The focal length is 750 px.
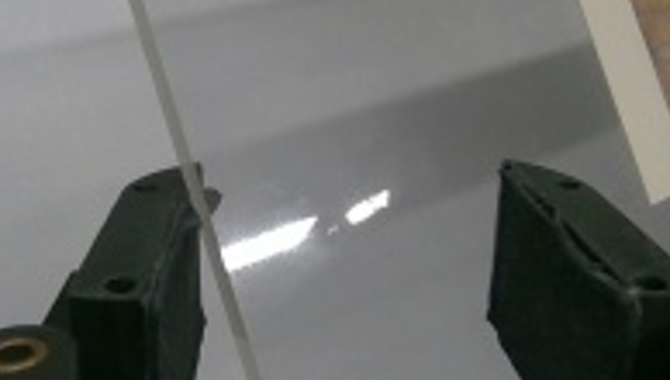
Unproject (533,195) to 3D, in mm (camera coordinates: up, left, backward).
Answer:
(-1, -28, -110)

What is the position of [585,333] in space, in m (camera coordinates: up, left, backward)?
(-0.016, -0.028, -0.089)

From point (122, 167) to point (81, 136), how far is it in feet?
0.05

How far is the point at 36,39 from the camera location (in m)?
0.22

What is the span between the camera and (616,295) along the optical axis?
0.08 metres

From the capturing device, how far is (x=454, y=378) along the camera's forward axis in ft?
0.61

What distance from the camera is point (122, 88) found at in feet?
0.72

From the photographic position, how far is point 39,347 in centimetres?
6.7

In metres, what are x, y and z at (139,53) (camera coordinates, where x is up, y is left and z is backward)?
(0.043, 0.062, -0.231)

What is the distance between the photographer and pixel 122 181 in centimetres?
19.7

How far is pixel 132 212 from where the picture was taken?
3.61 inches

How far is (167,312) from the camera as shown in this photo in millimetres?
77

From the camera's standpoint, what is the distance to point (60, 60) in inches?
8.69
